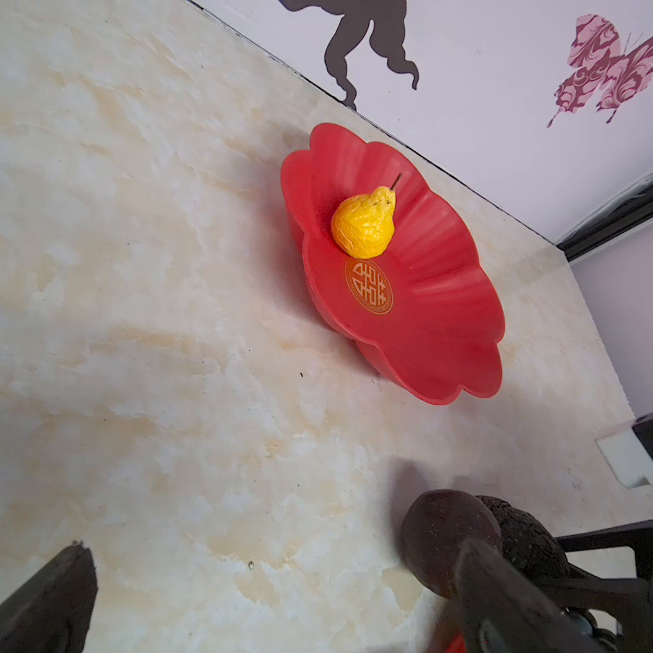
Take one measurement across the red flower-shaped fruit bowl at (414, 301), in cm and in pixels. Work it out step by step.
Physical size ≈ 24.3 cm
Edge pixels: (289, 155), (500, 386)
Size in the image = √((500 - 289)² + (386 - 155)²) = 313 px
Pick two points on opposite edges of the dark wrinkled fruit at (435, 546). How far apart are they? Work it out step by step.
Physical size ≈ 6.0 cm
Edge pixels: (411, 572), (479, 501)
Size in the image = √((479 - 411)² + (572 - 501)²) = 98 px
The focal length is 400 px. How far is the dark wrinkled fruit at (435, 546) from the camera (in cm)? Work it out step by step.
Depth = focal length · physical size / size in the image = 400 · 6.0 / 98 = 24.5 cm
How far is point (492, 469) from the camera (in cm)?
36.8
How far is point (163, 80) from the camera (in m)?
0.331
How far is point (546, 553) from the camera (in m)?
0.270
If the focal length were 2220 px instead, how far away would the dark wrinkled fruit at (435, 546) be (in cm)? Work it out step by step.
Depth = focal length · physical size / size in the image = 2220 · 6.0 / 98 = 135.9 cm
